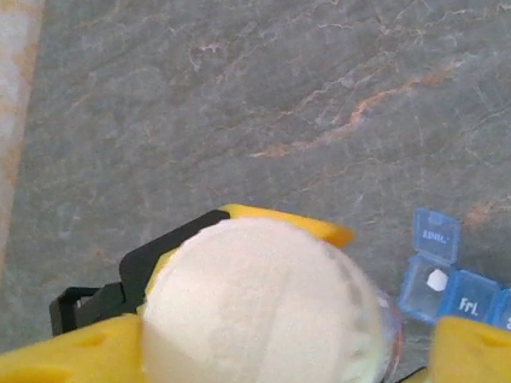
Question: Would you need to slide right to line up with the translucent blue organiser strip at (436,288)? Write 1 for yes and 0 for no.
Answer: 1

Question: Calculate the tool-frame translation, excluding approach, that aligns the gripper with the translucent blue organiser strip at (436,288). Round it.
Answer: Right: 9 centimetres, down: 13 centimetres.

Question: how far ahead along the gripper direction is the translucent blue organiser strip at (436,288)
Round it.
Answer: Around 17 centimetres.

